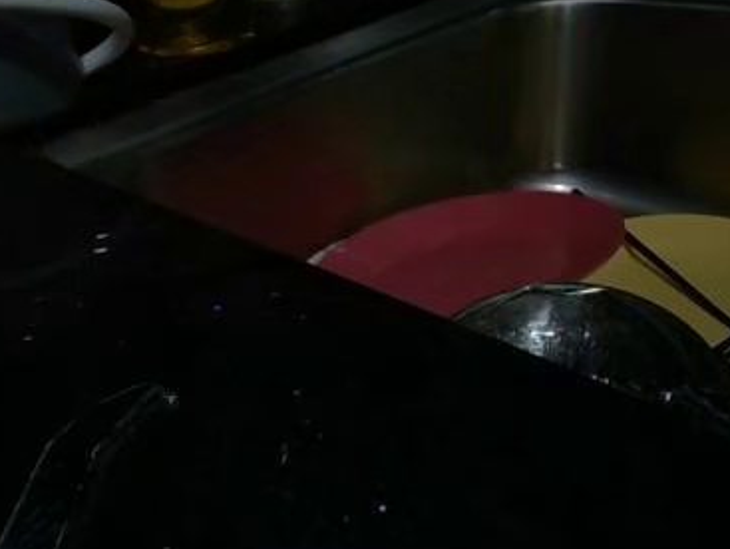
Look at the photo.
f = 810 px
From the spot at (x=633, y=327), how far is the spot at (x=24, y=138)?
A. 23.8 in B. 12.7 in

B. 12.7 in

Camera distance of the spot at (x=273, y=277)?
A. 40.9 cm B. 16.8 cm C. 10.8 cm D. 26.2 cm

D. 26.2 cm

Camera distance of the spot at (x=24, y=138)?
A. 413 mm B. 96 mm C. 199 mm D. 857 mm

A. 413 mm

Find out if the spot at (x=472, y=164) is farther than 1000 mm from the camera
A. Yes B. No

B. No

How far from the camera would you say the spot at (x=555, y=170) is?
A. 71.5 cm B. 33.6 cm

A. 71.5 cm

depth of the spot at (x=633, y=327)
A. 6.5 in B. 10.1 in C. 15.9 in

C. 15.9 in

